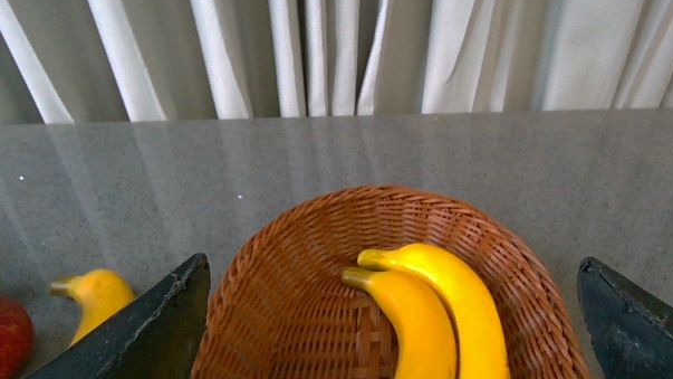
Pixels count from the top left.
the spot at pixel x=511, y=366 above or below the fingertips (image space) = Below.
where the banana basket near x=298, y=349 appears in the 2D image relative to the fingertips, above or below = Below.
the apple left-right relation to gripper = Left.
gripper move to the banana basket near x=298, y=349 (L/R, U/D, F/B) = Left by 0.05 metres; down by 0.21 metres; forward by 0.14 metres.
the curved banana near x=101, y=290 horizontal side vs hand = Left.
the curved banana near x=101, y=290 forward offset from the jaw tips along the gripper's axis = 0.18 metres.
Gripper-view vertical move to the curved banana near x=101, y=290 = Down.
